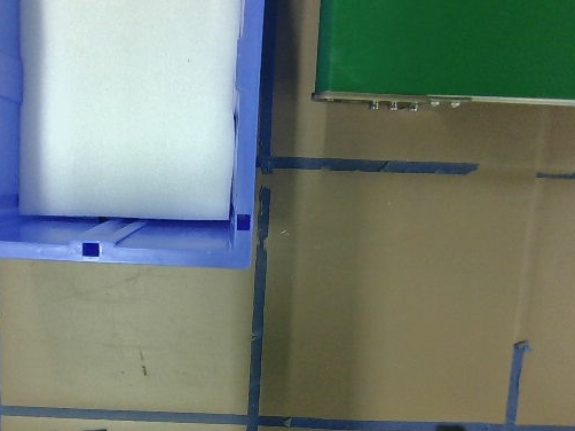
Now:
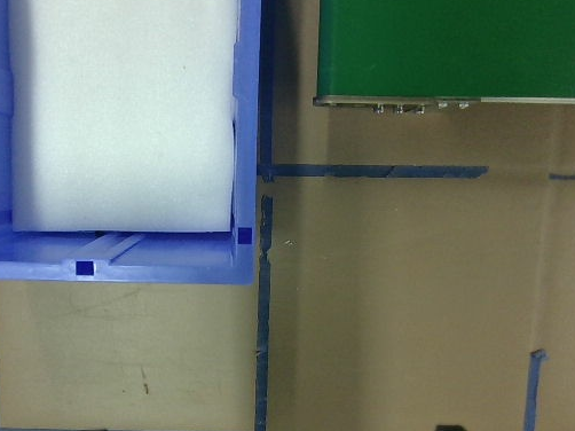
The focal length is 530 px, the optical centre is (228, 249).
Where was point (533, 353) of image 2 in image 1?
[516, 344]
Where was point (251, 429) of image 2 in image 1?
[244, 411]
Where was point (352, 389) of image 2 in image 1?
[342, 375]
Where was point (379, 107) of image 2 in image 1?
[374, 103]
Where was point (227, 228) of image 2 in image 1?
[226, 217]
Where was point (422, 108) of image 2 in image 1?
[415, 105]
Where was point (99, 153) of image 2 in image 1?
[104, 141]
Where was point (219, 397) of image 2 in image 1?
[214, 380]
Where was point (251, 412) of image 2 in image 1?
[245, 395]
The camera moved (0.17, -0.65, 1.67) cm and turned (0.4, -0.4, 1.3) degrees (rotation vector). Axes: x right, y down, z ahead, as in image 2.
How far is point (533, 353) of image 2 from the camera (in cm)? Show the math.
Match in image 1: (516, 344)
Lens distortion: small
Without the rotation = (516, 344) rotated by (-0.4, 0.4, -1.3) degrees = (523, 342)
Parallax in y = 342 - 353 = -11 px
Pixels from centre = 342 - 249 = 93 px
Depth = (focal length * move down - pixels from centre * move ahead) / parallax = (530 * (-0.65) - 93 * 1.67) / (-11) = (-344.5 - 155.31) / (-11) = -499.81 / (-11) = 45.4 cm
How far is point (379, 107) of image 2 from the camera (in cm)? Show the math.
Match in image 1: (374, 103)
Lens distortion: small
Without the rotation = (374, 103) rotated by (-0.4, 0.4, -1.3) degrees = (374, 103)
Parallax in x = 374 - 379 = -5 px, too small to triangulate
Depth: about 38.8 cm
